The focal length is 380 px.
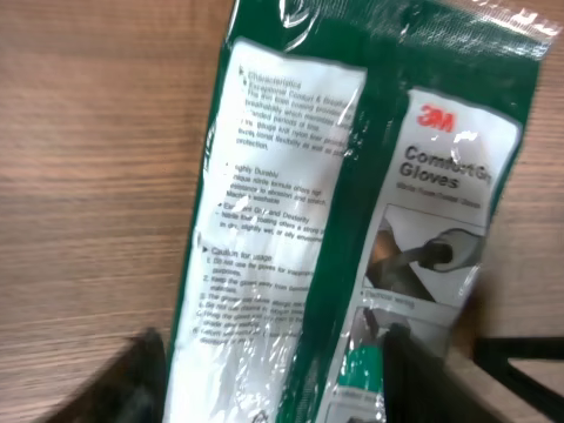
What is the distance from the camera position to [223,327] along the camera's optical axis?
156mm

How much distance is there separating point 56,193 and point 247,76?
0.084 m

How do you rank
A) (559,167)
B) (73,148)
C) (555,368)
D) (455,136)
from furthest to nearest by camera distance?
(555,368) → (559,167) → (455,136) → (73,148)

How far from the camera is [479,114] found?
16.7cm

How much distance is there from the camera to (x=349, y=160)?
0.155 meters

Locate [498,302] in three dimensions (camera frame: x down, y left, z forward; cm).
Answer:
(4.7, -11.2, 19.6)

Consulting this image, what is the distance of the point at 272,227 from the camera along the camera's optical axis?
0.153 metres

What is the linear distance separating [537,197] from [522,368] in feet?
0.311

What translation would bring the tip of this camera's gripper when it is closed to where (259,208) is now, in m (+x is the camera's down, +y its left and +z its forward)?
(-0.035, 0.009, 0.057)

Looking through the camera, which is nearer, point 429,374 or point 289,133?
point 429,374

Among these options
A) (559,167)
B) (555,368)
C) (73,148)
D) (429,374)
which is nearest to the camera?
(429,374)

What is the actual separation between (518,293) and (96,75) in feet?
0.726

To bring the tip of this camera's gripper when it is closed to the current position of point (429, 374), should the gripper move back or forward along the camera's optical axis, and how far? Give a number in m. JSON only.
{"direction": "back", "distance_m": 0.032}

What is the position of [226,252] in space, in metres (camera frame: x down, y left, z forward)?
(0.016, 0.022, 0.153)

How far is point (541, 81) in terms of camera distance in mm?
181

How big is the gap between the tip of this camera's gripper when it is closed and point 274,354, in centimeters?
7.5

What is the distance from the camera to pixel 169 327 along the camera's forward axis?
0.528 ft

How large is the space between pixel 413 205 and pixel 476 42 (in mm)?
74

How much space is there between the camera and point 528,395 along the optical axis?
0.588ft

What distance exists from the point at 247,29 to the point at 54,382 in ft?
0.525

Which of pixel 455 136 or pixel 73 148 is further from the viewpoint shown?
pixel 455 136

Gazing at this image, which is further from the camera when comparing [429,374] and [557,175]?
[557,175]

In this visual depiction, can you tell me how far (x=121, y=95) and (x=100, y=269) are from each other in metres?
0.068

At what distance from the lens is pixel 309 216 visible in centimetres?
15.6

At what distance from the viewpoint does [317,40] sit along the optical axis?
0.479 feet

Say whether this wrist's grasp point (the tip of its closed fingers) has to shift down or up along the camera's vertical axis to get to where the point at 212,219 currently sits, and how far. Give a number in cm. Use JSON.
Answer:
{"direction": "up", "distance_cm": 3.1}

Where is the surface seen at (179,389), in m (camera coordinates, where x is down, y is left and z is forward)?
(0.073, 0.042, 0.155)
